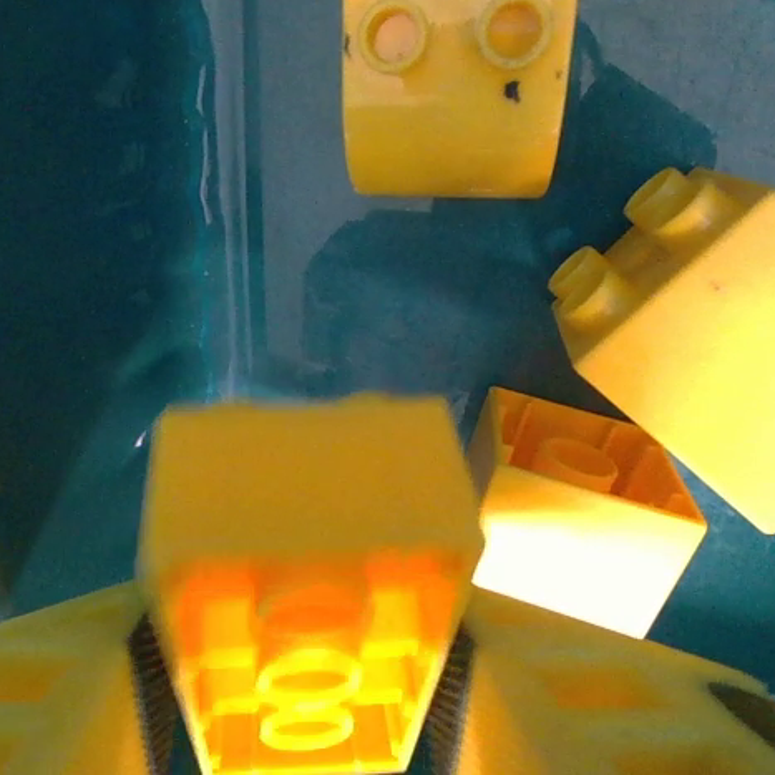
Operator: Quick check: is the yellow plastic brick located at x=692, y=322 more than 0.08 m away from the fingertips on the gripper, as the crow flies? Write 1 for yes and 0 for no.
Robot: 0
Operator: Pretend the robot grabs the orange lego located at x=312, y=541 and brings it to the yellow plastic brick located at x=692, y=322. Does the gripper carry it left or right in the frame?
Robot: right
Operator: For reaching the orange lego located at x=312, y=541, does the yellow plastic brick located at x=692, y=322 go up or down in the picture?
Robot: down
